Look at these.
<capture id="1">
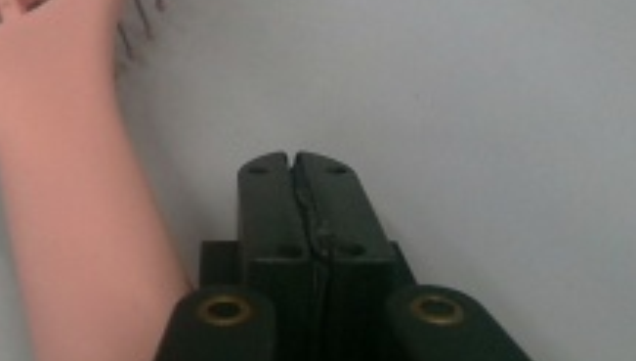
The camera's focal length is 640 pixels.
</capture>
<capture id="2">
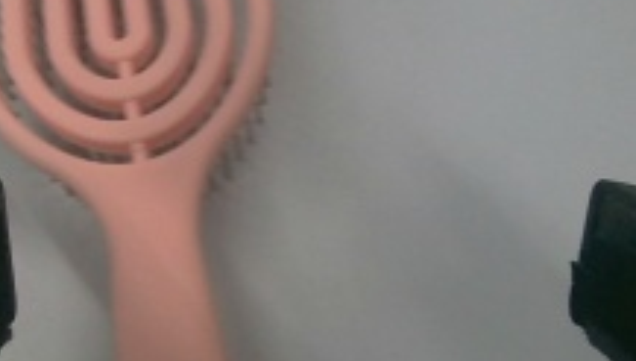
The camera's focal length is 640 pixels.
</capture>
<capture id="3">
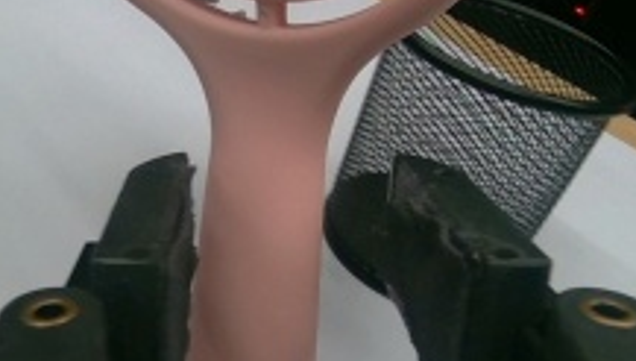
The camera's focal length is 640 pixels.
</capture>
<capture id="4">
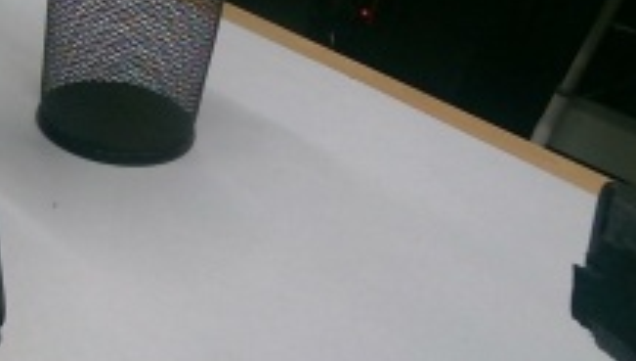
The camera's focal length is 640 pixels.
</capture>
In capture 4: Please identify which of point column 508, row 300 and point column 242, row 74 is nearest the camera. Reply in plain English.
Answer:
The nearer one is point column 508, row 300.
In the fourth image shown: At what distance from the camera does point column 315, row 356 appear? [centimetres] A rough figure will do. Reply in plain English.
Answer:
The camera is 23 centimeters from point column 315, row 356.
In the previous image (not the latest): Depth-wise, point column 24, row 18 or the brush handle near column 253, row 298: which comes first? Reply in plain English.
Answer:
The brush handle near column 253, row 298 is closer to the camera.
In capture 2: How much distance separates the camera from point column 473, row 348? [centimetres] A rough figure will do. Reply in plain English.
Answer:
I'd estimate 16 centimeters.
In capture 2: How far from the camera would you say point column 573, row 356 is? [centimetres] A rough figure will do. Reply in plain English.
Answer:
Estimated at 16 centimeters.
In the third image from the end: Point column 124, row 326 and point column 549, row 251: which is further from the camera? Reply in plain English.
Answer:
Point column 549, row 251 is further away.
